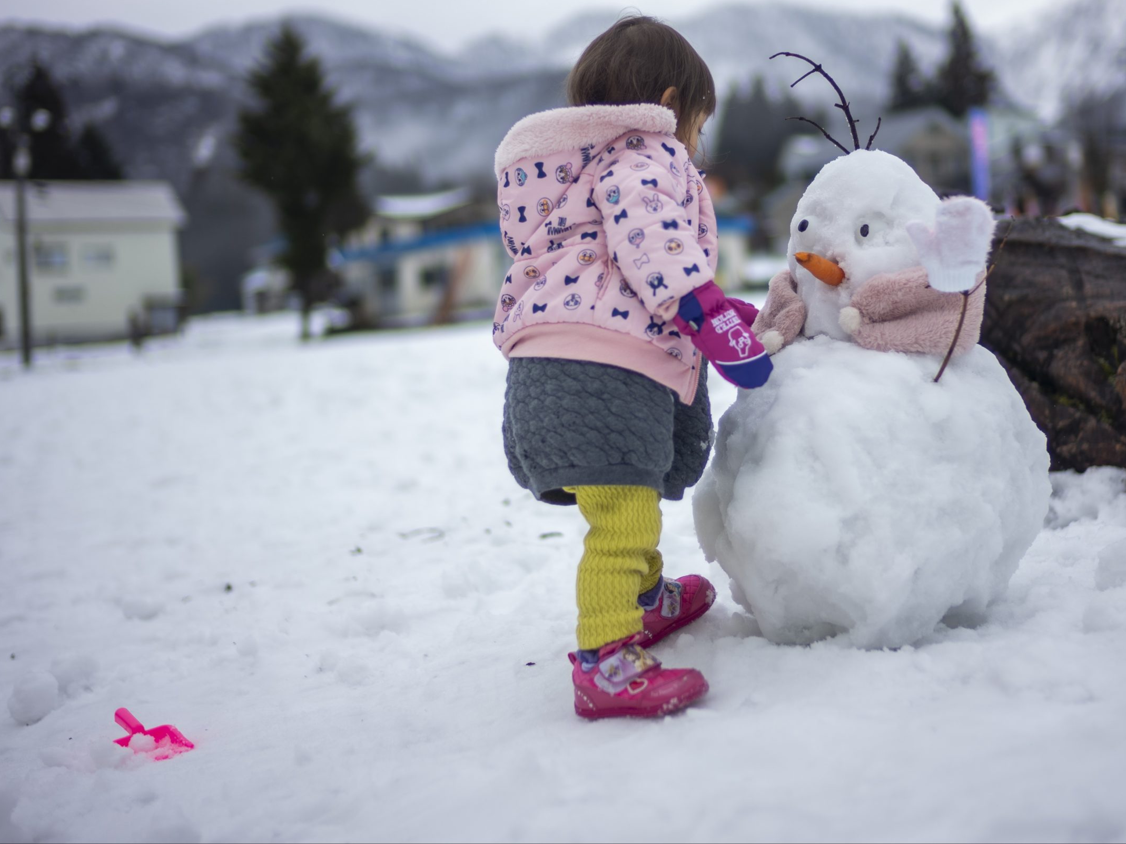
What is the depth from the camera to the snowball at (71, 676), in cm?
272.7
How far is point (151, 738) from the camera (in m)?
2.13
